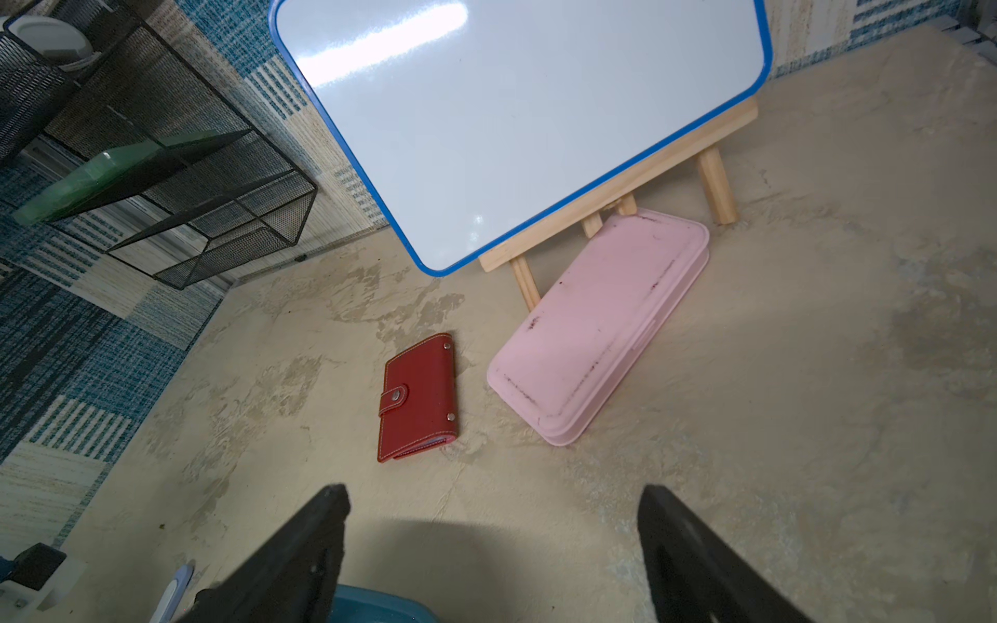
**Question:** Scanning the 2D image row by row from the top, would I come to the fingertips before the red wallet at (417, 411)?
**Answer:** no

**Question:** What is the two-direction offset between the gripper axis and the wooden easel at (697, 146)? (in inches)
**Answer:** 5.8 to the right / 2.9 up

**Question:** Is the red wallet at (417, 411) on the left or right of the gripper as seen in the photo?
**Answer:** left

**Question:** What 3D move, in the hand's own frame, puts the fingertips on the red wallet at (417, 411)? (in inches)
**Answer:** 2.8 to the left / 5.4 down / 7.4 forward

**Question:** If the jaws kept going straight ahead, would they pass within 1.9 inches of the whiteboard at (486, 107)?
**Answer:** no

